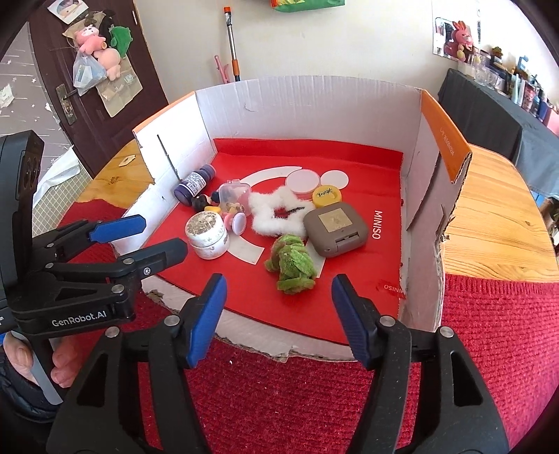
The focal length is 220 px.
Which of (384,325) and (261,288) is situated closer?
(384,325)

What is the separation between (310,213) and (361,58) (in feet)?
3.572

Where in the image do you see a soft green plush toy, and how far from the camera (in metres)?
(292, 264), 0.146 metres

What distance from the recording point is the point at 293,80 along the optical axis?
0.194 metres

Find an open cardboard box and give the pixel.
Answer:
(314, 104)

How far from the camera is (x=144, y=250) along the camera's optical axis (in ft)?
0.386

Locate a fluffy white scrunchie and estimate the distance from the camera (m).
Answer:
(276, 214), 0.207 m

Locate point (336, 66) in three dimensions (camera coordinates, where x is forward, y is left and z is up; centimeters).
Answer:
(87.4, -30.5, 81.5)

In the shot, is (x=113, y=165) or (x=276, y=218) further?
(x=113, y=165)

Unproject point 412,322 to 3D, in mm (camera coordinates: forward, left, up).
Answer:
(112, -89, -66)

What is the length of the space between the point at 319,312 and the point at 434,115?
0.563ft

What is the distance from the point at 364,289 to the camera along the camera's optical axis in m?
0.148

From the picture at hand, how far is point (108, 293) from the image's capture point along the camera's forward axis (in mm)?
76

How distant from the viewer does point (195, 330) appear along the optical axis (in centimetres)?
7.0

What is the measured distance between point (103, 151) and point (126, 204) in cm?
111.8

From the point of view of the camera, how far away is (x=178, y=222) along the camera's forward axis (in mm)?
233

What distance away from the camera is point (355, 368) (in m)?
0.118

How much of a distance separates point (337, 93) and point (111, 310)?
0.256 metres

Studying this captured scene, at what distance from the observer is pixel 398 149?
0.666 ft

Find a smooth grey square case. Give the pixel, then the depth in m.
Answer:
(335,228), 0.170 m

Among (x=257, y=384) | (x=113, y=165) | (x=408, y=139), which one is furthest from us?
(x=113, y=165)
